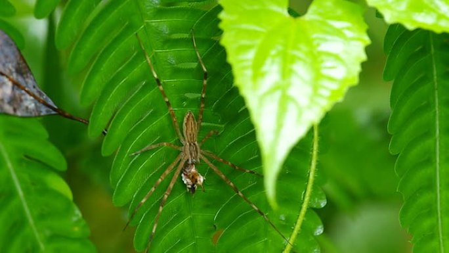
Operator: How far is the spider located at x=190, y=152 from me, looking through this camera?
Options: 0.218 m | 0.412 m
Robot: 0.218 m
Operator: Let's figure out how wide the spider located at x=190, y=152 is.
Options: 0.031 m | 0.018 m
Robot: 0.031 m
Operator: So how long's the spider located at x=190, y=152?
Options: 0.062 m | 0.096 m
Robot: 0.062 m
